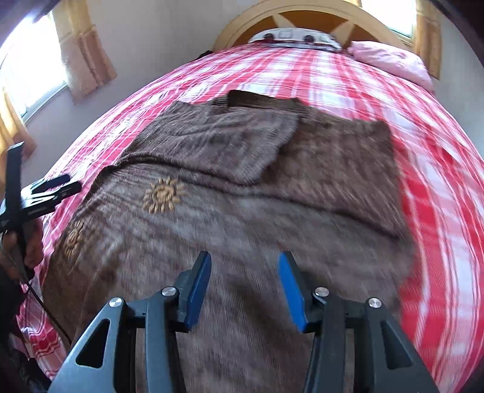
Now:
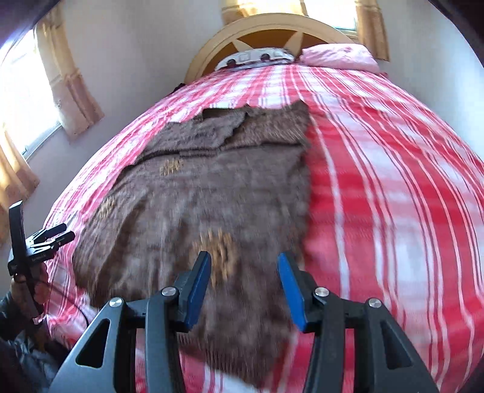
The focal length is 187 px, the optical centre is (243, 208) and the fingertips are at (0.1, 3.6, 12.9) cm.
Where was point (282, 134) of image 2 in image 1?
[366, 193]
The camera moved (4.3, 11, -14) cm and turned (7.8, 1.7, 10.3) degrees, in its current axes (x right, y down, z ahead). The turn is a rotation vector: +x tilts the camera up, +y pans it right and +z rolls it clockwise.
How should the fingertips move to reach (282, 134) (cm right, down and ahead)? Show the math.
Same point in image 1: (366, 193)
Lens distortion: too large to triangulate
Depth ≈ 29.3 cm
Right of the camera ≈ 6.5 cm
Down from the camera ≈ -12.5 cm
Offset = (right, down, depth) − fingertips = (6.5, -12.5, 29.3) − (0.1, 3.6, 12.9) = (6.4, -16.1, 16.4) cm
Between the fingers? no
